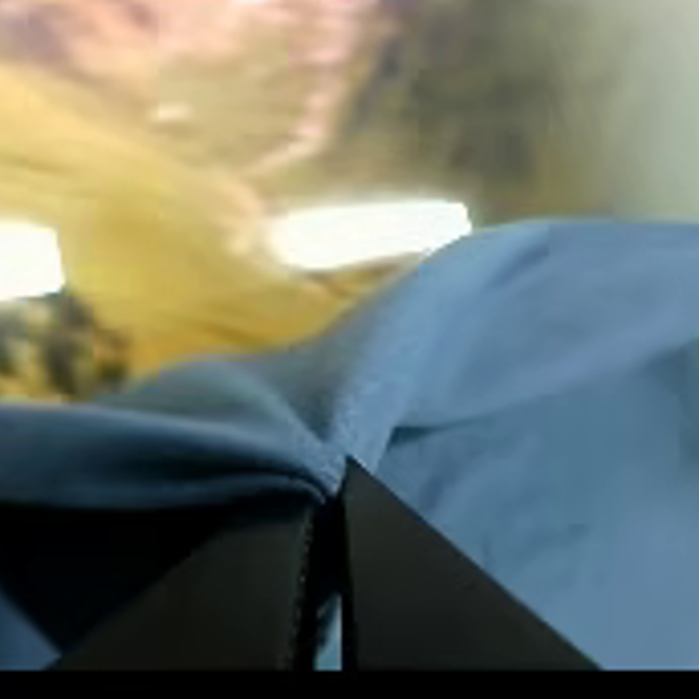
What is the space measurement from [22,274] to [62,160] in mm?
44

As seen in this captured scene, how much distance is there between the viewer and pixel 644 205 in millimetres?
687

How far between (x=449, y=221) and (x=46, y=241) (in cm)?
23.6

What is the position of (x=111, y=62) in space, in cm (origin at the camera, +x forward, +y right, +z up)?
(35.0, -8.6, 10.4)

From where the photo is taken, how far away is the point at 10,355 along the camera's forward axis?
0.300 meters

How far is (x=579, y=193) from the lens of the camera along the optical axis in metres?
0.614

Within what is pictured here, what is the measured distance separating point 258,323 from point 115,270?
0.223 feet

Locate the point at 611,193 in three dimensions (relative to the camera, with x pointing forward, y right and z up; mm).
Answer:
(650, 173, 104)

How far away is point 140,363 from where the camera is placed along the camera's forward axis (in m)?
0.337

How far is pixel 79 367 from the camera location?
0.318m

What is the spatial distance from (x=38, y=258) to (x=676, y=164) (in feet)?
1.845

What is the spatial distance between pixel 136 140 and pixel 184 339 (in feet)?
0.245

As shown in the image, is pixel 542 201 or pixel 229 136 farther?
pixel 542 201

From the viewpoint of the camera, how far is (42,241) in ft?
1.038

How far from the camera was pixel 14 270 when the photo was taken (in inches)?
12.06

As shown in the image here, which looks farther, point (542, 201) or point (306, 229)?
point (542, 201)

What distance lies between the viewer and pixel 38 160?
0.319m

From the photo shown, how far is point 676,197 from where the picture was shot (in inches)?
28.86

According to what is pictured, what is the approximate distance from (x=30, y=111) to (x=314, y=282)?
140 mm

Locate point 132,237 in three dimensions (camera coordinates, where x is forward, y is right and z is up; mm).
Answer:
(343, -77, 40)

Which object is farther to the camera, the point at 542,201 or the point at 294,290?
the point at 542,201
